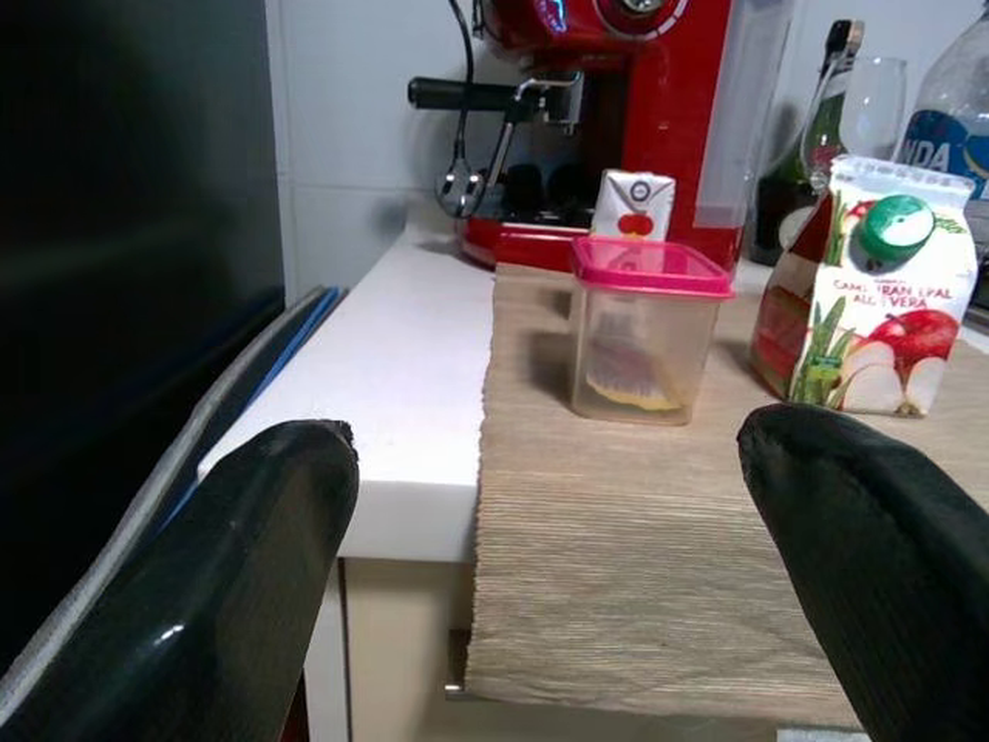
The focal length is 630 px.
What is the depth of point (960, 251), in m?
0.286
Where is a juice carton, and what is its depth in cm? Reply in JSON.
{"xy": [867, 297], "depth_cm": 29.1}
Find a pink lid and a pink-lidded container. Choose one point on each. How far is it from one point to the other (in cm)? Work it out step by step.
Pink lid: pixel (615, 263), depth ≈ 26.9 cm
Pink-lidded container: pixel (646, 300), depth ≈ 25.7 cm
Difference across the image ≈ 2.0 cm
Depth difference = 26.9 − 25.7 = 1.2 cm
Distance = √(difference across the image² + depth difference²) = √(2.0² + 1.2²) = 2.3 cm
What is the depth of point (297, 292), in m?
0.807
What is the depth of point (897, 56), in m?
0.678
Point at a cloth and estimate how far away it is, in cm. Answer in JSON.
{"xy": [634, 594], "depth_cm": 22.5}
